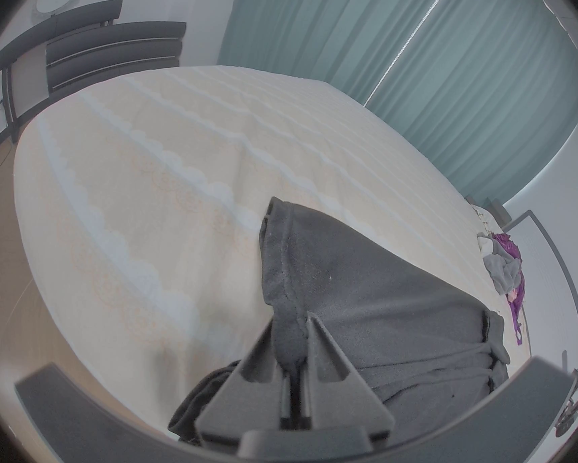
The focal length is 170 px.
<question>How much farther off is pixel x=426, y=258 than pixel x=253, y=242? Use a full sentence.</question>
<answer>The depth offset of pixel x=426, y=258 relative to pixel x=253, y=242 is 8 centimeters.</answer>
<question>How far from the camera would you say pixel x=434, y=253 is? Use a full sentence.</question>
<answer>In this image, the depth of pixel x=434, y=253 is roughly 23 centimeters.</answer>
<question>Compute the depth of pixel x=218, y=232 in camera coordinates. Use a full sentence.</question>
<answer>The z-distance from the camera to pixel x=218, y=232 is 12 centimeters.</answer>
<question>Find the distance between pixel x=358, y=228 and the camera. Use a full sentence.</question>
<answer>From where the picture was taken, pixel x=358, y=228 is about 17 centimeters away.</answer>
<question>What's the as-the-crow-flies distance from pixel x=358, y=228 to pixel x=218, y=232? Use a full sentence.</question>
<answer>Between pixel x=358, y=228 and pixel x=218, y=232, the distance is 14 centimeters.</answer>
